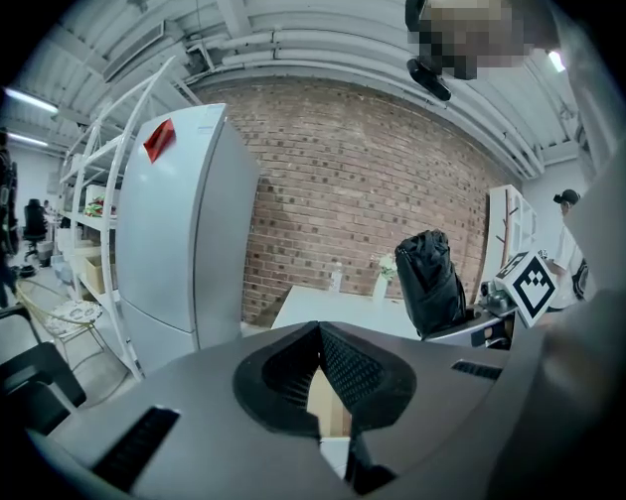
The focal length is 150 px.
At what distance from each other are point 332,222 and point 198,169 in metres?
0.789

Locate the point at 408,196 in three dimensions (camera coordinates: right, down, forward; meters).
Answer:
(0.709, -0.393, 0.970)

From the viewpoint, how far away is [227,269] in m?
0.706

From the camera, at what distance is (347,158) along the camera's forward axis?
947 millimetres

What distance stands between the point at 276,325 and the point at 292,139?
1.156 m

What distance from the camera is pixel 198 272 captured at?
47.9 centimetres

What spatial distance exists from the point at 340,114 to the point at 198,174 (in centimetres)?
111.9

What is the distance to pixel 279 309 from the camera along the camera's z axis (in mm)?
1039

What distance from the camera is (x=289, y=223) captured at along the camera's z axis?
98.8 centimetres

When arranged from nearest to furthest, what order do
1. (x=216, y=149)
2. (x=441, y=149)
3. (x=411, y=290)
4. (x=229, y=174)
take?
1. (x=411, y=290)
2. (x=216, y=149)
3. (x=229, y=174)
4. (x=441, y=149)

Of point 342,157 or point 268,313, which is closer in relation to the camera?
point 342,157

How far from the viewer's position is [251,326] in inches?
40.97

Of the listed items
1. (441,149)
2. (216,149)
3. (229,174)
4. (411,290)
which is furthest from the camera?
(441,149)

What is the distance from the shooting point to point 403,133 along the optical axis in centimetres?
92.1

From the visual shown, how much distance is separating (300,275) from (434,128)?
1.751m

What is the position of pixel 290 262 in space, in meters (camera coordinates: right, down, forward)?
(-0.151, 0.084, 1.010)

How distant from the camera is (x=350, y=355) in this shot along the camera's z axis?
0.067 m

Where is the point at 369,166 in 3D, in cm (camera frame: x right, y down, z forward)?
(39.8, -59.7, 95.2)

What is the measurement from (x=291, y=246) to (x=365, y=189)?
2.093ft

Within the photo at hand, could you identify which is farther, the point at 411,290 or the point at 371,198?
the point at 371,198

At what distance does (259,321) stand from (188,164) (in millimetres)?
1069

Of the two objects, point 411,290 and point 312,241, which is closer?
point 411,290

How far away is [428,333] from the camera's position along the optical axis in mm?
157
